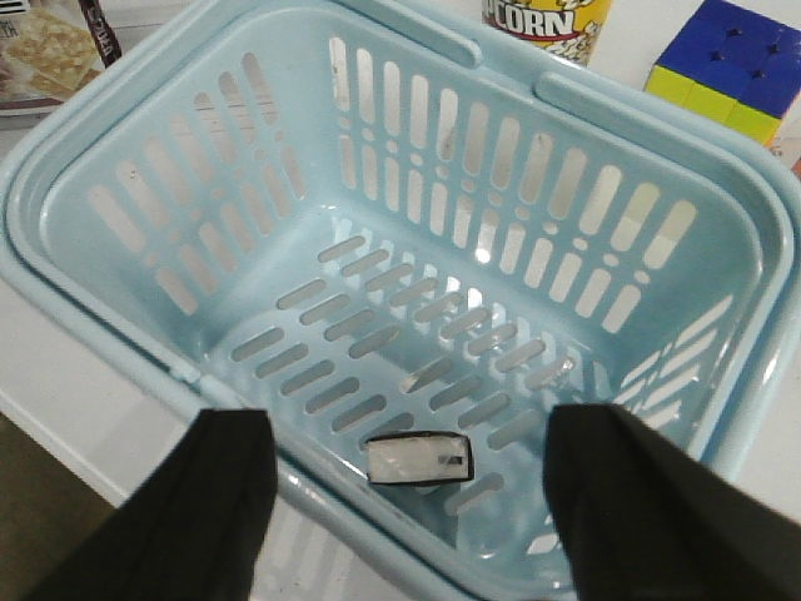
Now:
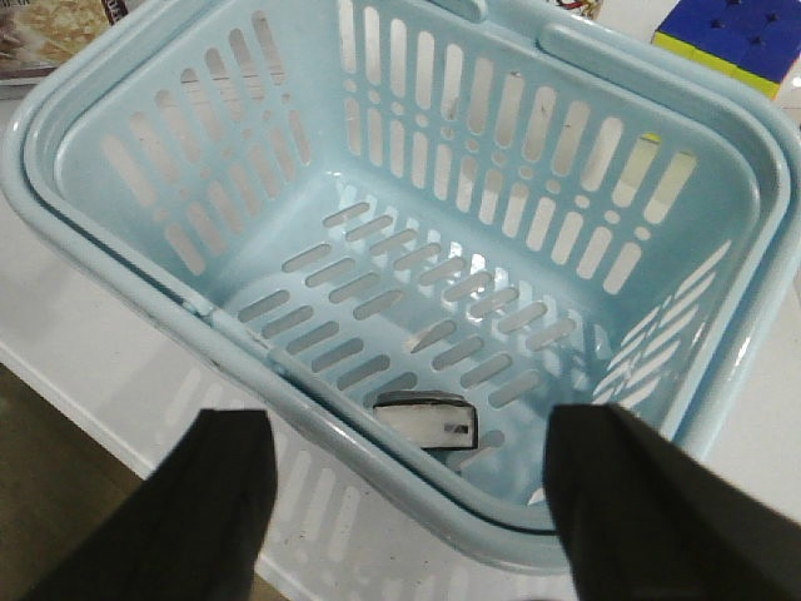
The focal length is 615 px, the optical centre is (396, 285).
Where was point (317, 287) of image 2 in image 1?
[312, 324]
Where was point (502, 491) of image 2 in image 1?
[500, 537]
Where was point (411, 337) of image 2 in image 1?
[407, 376]
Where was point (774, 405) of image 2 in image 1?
[776, 446]
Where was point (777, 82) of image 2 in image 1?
[779, 117]
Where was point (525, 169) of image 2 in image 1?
[521, 210]
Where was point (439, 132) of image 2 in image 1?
[435, 170]
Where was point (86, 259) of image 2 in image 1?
[70, 325]
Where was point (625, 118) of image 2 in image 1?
[623, 167]
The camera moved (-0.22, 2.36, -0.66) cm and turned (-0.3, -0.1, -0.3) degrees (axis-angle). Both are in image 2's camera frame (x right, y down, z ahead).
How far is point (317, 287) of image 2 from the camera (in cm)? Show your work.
In image 1: (312, 324)
Lens distortion: small
Corrected for the turn = (312, 324) rotated by (0.3, 0.1, 0.3) degrees = (313, 320)
Parallax in y = 320 − 287 = 33 px
Pixels from centre = 320 − 285 = 35 px
Depth = (focal length × move down − pixels from centre × move ahead) ÷ parallax = (615 × 2.36 − 35 × (-0.66)) ÷ 33 = (1451.4 − (-23.1)) ÷ 33 = 1474.5 ÷ 33 = 44.7 cm
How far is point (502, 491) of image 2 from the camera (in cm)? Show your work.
In image 1: (500, 537)
Lens distortion: small
Corrected for the turn = (500, 537) rotated by (0.3, 0.1, 0.3) degrees = (500, 534)
Parallax in y = 534 − 491 = 43 px
Pixels from centre = 534 − 285 = 249 px
Depth = (focal length × move down − pixels from centre × move ahead) ÷ parallax = (615 × 2.36 − 249 × (-0.66)) ÷ 43 = (1451.4 − (-164.34)) ÷ 43 = 1615.74 ÷ 43 = 37.6 cm
